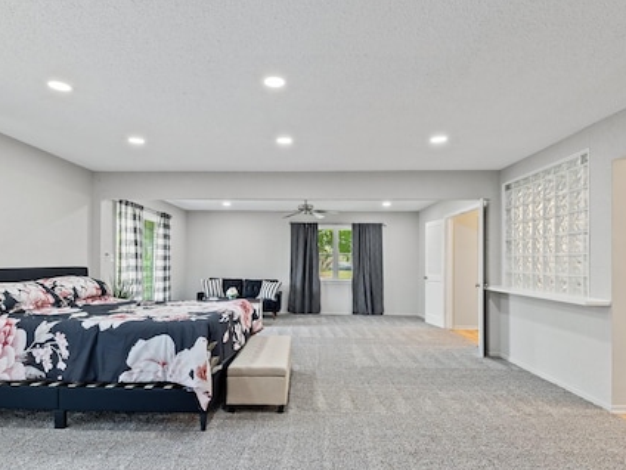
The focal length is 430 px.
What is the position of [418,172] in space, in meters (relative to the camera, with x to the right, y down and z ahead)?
(1.31, -0.77, 5.50)

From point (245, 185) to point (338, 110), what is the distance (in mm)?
2431

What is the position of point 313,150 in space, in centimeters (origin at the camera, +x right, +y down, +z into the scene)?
(0, -86, 445)

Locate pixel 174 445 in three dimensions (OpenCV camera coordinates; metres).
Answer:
(-0.88, 1.34, 2.64)

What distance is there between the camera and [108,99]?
310 cm

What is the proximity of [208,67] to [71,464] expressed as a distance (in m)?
2.44

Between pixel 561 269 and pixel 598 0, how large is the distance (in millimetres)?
2911

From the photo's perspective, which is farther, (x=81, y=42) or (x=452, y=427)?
(x=452, y=427)

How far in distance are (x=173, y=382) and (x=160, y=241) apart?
541 centimetres

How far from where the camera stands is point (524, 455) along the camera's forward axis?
101 inches

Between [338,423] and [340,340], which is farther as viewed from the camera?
[340,340]

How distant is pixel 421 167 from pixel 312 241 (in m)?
4.52

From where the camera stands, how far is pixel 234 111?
10.9ft

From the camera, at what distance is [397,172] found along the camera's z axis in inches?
217

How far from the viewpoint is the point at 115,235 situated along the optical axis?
19.5 feet

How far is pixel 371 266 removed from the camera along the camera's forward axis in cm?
955

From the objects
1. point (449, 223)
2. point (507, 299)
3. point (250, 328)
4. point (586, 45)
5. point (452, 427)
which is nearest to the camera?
point (586, 45)

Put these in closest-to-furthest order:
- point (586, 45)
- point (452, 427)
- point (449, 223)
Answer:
point (586, 45), point (452, 427), point (449, 223)

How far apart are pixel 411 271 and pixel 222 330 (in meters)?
6.97

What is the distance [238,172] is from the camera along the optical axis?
18.0ft

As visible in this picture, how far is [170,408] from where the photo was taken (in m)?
2.89

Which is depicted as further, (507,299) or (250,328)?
(507,299)

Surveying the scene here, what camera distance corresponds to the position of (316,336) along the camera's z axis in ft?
22.1
